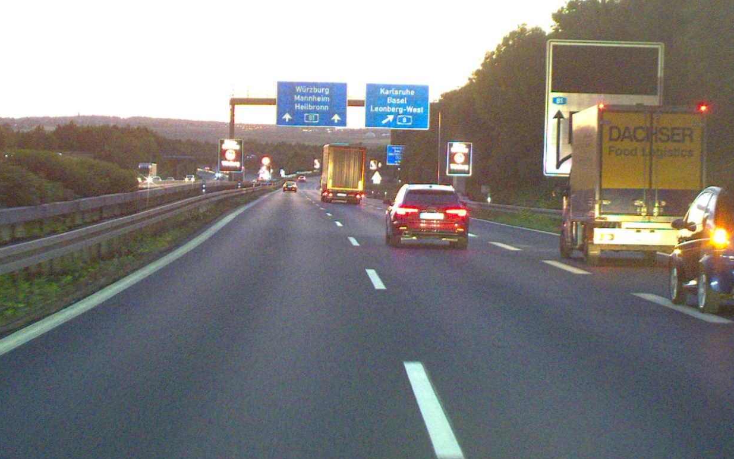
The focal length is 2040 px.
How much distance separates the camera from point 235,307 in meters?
24.8

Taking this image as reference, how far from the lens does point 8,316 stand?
72.5 feet

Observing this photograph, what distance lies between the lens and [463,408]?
14.1 meters

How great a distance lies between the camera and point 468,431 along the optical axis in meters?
12.7

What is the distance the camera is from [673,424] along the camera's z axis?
13212 millimetres

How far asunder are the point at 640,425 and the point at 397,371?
3.93 meters

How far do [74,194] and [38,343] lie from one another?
1211 cm

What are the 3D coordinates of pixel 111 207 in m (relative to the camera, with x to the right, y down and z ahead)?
(-4.30, -0.36, 34.24)

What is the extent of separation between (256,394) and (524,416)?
2222mm

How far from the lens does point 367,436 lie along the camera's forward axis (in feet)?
41.1

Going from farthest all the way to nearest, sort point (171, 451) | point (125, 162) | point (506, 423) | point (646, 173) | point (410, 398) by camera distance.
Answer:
point (125, 162) > point (646, 173) > point (410, 398) > point (506, 423) > point (171, 451)

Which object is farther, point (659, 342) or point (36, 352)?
point (659, 342)

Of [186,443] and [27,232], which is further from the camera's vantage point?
[27,232]

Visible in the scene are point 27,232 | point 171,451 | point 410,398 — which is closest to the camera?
point 171,451

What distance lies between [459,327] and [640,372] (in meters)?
5.28

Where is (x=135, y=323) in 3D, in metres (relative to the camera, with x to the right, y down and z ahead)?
(-2.51, 1.01, 22.10)

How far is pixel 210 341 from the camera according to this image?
771 inches

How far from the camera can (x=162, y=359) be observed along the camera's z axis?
17771 mm

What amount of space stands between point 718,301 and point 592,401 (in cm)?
1059

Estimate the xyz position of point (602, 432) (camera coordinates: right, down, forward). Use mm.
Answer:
(1464, 1255, 12690)

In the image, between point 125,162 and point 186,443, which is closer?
point 186,443

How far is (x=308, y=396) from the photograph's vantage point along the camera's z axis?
48.0 feet

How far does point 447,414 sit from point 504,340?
637cm
